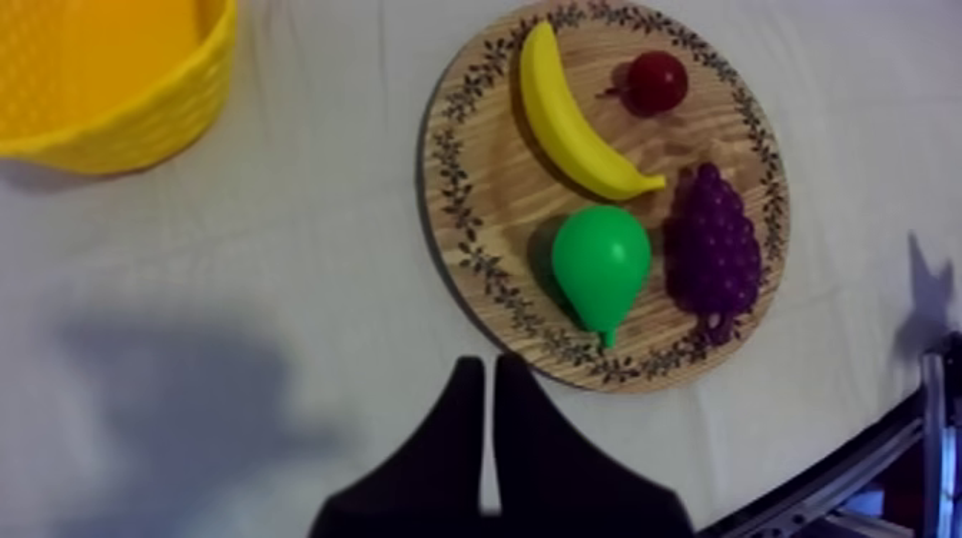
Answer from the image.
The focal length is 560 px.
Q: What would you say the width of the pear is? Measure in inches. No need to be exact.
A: about 3 inches
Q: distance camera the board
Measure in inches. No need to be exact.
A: about 16 inches
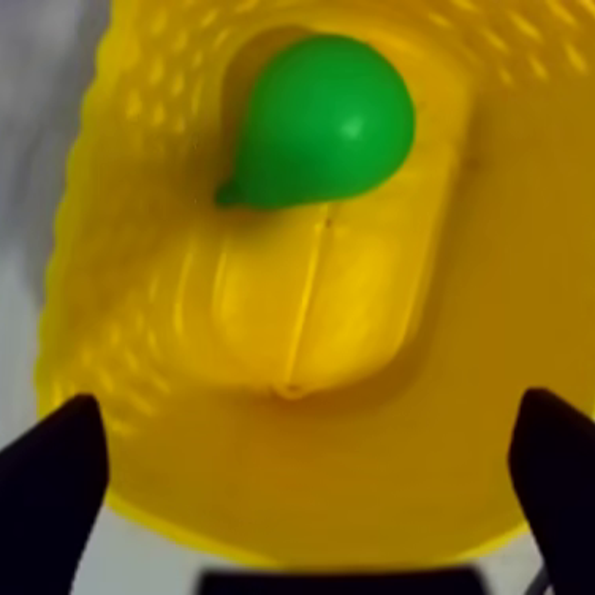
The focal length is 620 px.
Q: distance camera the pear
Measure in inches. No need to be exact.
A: about 8 inches
